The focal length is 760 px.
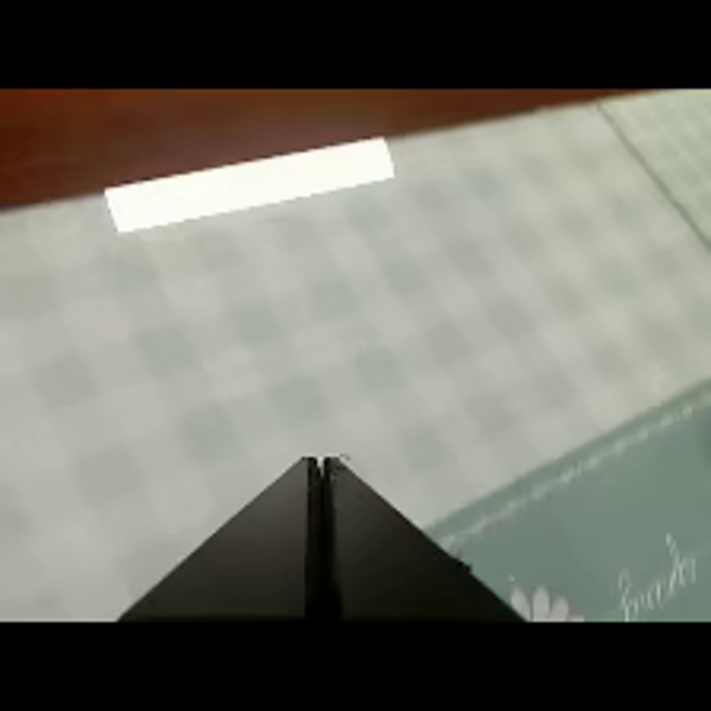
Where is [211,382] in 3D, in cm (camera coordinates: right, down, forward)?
(-8.8, 1.1, 55.8)

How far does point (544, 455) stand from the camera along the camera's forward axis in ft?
2.06

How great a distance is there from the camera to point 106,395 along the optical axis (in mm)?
529

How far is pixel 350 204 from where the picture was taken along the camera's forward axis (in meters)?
0.68

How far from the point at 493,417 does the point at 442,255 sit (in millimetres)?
158

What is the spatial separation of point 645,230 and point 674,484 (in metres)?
0.28

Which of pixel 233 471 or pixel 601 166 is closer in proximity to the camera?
pixel 233 471

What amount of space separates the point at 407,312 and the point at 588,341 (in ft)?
0.59

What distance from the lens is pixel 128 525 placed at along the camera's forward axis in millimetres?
495

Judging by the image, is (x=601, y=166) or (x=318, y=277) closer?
(x=318, y=277)

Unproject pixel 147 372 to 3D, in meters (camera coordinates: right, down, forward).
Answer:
(-0.131, 0.004, 0.546)

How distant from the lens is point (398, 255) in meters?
0.67

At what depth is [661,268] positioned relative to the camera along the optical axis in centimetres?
77.5

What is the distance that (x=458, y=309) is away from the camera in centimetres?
66.6

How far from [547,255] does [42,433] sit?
48.1 cm

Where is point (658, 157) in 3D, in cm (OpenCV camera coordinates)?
(36.5, -23.6, 85.1)

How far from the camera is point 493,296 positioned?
68.5 centimetres

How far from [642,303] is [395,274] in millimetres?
263

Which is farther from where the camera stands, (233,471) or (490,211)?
(490,211)

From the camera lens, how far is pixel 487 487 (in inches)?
23.46

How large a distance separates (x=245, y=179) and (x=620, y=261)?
381 millimetres
